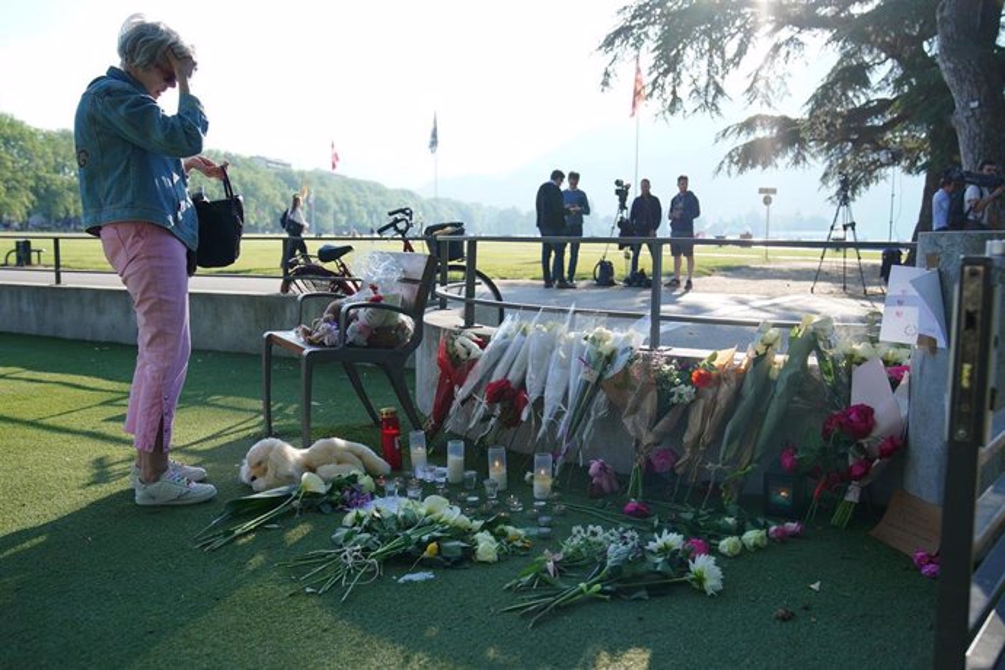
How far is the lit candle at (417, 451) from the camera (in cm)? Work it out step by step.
Edge pixels: (416, 430), (420, 478)
True size ≈ 25.1 cm
Size in pixels = sqrt((420 - 416)^2 + (478 - 430)^2) = 48 px
Focal length ≈ 890 px
Distance = focal length * true size / size in pixels = 890 * 25.1 / 48 = 465.4 cm
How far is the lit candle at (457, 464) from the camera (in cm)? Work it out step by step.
Edge pixels: (456, 439), (456, 484)
True size ≈ 22.5 cm
Size in pixels = 484 - 439 = 45 px
Distance = focal length * true size / size in pixels = 890 * 22.5 / 45 = 445.0 cm
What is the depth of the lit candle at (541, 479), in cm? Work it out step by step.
Edge pixels: (542, 452), (542, 500)
True size ≈ 22.8 cm
Size in pixels = 500 - 452 = 48 px
Distance = focal length * true size / size in pixels = 890 * 22.8 / 48 = 422.8 cm
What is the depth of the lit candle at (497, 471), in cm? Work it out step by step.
Edge pixels: (497, 446), (498, 490)
True size ≈ 21.9 cm
Size in pixels = sqrt((498 - 497)^2 + (490 - 446)^2) = 44 px
Distance = focal length * true size / size in pixels = 890 * 21.9 / 44 = 443.0 cm
